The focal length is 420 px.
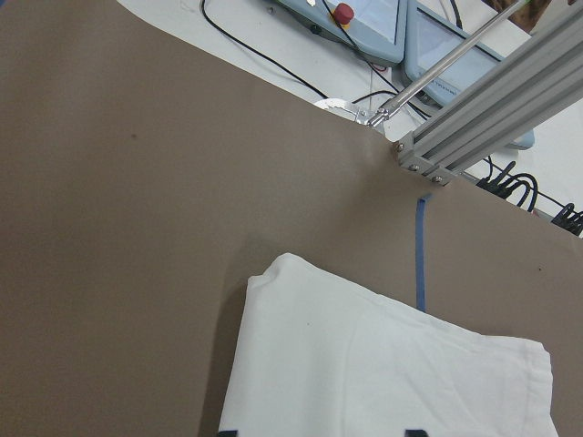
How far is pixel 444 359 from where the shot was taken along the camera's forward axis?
371 mm

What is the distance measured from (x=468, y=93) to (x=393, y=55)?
1.092ft

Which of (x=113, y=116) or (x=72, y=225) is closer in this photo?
(x=72, y=225)

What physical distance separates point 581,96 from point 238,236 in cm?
29.3

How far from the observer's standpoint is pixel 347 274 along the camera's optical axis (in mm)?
358

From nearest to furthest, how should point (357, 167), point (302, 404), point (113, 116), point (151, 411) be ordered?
point (151, 411) → point (302, 404) → point (113, 116) → point (357, 167)

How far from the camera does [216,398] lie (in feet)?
0.884

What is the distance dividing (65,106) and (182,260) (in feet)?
0.454

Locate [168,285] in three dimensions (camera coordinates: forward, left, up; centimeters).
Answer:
(28.4, 8.2, -4.3)

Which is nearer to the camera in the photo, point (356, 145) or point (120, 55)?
point (120, 55)

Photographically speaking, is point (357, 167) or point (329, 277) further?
point (357, 167)

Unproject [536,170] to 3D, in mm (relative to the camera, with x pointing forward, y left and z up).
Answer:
(790, -456, 94)

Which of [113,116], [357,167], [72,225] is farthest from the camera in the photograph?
[357,167]

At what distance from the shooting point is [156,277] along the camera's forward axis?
282 millimetres

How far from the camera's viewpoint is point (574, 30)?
298 millimetres

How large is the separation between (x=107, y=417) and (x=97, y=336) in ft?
0.150

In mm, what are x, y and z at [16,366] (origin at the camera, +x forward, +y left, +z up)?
(227, 148, -79)

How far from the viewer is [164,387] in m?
0.257

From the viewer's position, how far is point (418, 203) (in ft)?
1.434

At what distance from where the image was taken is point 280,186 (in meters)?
0.362

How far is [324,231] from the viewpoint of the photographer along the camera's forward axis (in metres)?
0.365

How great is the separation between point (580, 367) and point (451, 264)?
0.643 ft

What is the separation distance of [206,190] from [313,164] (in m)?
0.111
